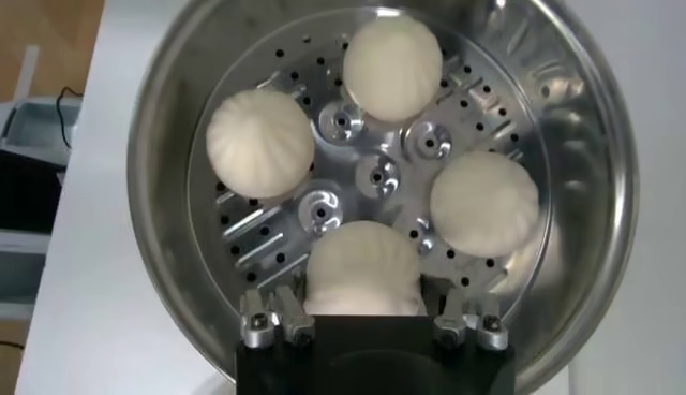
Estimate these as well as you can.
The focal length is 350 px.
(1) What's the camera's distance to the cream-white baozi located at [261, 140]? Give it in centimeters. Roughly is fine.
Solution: 23
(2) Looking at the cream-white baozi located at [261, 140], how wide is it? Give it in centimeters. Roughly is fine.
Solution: 7
